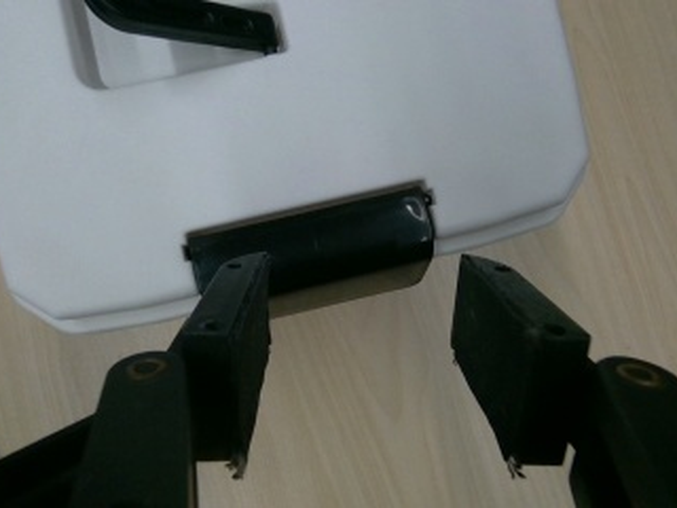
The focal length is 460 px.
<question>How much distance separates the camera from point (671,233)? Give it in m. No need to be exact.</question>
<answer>0.30 m</answer>
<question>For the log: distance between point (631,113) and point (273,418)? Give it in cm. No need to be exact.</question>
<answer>29 cm</answer>
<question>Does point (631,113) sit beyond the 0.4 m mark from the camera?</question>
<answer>no</answer>
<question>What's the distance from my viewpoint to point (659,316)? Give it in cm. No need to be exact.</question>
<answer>29 cm</answer>
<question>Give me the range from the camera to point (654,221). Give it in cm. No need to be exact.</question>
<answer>30 cm</answer>
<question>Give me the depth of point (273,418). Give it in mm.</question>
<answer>266 mm</answer>
